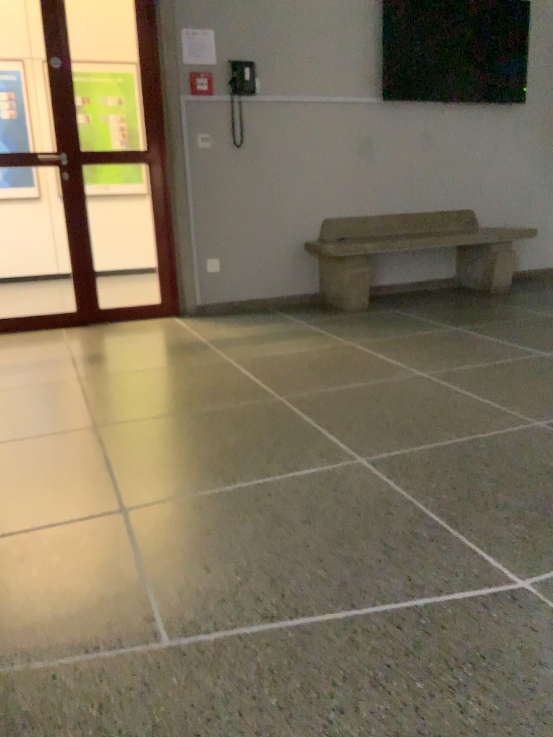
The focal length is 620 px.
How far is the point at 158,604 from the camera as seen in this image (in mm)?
1254

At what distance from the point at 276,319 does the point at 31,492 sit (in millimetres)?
2489

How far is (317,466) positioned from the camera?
73.4 inches

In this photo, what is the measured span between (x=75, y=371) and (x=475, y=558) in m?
2.17

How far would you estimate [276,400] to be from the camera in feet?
8.11

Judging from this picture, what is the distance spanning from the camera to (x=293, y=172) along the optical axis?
4.41 metres

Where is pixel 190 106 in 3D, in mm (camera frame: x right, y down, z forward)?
(-553, -1649, 4020)

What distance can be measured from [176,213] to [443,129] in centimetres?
215

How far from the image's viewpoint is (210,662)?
1.10m

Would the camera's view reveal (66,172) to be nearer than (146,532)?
No

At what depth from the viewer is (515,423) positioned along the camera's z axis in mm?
2135

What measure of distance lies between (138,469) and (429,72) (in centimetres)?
389

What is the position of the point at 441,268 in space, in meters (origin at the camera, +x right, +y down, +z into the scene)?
(1.22, -0.68, 4.57)

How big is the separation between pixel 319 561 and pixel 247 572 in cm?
16

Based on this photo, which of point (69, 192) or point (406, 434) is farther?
point (69, 192)

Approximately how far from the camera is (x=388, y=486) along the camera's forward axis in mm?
1720

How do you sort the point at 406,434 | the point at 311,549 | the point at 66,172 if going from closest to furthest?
the point at 311,549 < the point at 406,434 < the point at 66,172

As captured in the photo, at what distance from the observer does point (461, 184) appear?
15.8 ft

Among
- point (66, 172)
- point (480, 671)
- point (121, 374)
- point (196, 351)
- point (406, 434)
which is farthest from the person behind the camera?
point (66, 172)

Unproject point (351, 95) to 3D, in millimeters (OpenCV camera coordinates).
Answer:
(542, -1889, 4406)

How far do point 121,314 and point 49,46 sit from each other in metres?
1.69

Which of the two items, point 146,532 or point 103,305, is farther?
point 103,305

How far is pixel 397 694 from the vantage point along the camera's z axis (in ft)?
3.34
